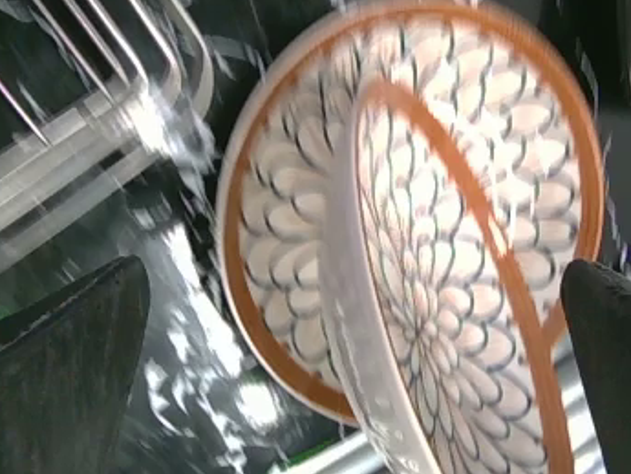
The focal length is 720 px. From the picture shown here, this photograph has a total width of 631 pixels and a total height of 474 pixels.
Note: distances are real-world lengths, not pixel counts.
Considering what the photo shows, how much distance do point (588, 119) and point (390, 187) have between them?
12.4 cm

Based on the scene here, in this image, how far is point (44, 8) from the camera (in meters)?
0.296

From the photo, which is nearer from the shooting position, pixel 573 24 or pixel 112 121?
pixel 112 121

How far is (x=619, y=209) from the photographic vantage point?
1.381ft

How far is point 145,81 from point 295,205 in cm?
8.6

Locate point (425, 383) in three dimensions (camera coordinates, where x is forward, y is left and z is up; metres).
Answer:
(0.300, -0.046, -0.061)

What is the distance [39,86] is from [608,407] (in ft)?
0.853

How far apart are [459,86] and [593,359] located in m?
0.245

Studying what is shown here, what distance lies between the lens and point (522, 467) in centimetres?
30.3

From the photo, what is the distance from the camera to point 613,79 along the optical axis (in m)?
0.405

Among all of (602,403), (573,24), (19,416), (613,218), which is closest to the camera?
(19,416)

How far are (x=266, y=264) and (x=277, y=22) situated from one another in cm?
11.3

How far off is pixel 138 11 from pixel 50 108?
0.056m

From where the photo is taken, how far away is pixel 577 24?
0.390 meters

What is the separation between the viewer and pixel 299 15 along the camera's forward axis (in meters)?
0.334

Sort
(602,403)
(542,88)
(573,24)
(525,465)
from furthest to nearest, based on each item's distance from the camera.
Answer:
(573,24) → (542,88) → (525,465) → (602,403)

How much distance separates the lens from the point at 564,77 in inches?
13.71

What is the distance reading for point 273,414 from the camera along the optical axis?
1.187 ft

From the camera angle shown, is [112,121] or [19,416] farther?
[112,121]

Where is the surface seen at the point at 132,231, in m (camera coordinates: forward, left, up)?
(0.324, 0.080, 0.003)

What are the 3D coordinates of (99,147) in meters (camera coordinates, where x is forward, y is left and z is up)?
(0.313, 0.093, 0.039)

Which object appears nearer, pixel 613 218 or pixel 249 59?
pixel 249 59

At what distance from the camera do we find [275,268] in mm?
331
